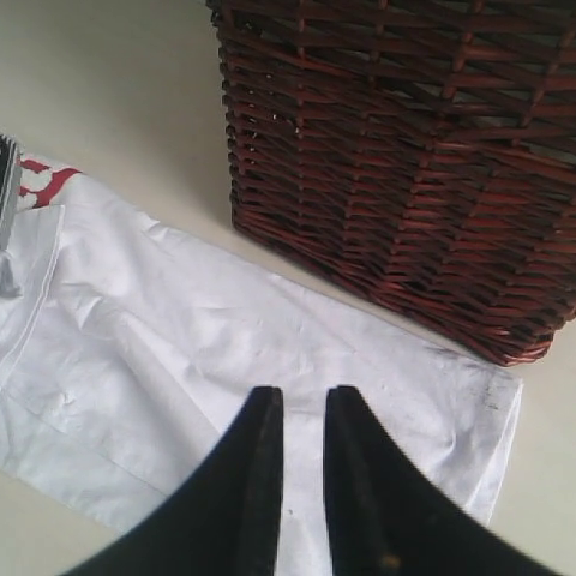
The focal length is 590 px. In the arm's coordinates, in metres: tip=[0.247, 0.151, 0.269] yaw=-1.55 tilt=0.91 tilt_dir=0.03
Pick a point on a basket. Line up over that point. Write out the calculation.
Basket: at (469, 162)
Where the gripper would land: (301, 567)
Gap right in the picture ≈ 0.089 m
Gap up in the picture ≈ 0.180 m
Picture right, in the arm's axes = (cos(yaw), sin(yaw)) = (cos(-1.55), sin(-1.55)) = (0.021, -1.000)
Picture up, in the arm's axes = (-sin(yaw), cos(yaw)) = (1.000, 0.021)
Move = gap right × picture right + gap up × picture up = 0.089 × (0.021, -1.000) + 0.180 × (1.000, 0.021) = (0.182, -0.085) m
Goal = tip + move = (0.247, 0.151) + (0.182, -0.085) = (0.429, 0.066) m
Distance to move = √(0.182² + (-0.085)²) = 0.201 m
Lined up before the move (within 0.02 m)? 0.201 ≥ 0.02, so no
